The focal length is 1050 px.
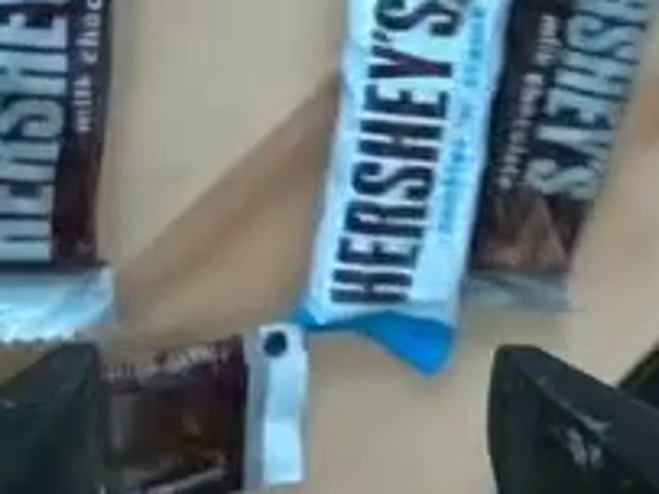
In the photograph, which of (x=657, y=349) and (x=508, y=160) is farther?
(x=657, y=349)

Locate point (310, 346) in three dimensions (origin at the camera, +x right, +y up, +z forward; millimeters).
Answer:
(-4, -18, 192)

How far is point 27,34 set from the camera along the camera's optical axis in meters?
0.154

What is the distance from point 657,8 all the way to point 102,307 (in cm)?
11.6

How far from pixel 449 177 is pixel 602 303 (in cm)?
4.8

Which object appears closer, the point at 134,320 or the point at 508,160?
the point at 134,320

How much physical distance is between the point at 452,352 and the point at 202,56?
0.076 metres

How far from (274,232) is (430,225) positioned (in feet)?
0.095

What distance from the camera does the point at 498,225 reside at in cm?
20.1

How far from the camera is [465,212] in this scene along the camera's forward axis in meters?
0.194

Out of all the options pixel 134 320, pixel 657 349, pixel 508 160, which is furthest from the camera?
pixel 657 349

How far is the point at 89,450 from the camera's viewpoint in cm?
9.2

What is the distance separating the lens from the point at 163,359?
17.9 centimetres

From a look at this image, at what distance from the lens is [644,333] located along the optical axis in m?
0.224

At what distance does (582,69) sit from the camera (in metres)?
0.199

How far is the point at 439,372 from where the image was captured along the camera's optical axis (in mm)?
204

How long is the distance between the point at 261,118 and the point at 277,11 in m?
0.018

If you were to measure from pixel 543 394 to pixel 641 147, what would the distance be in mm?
128

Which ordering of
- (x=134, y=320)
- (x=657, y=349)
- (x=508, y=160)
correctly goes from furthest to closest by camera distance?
(x=657, y=349) → (x=508, y=160) → (x=134, y=320)

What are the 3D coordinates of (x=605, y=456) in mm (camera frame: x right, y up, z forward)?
(21, -16, 84)

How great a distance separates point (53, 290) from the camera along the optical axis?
0.167 metres

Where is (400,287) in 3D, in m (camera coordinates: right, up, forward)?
(0.012, -0.007, 0.193)
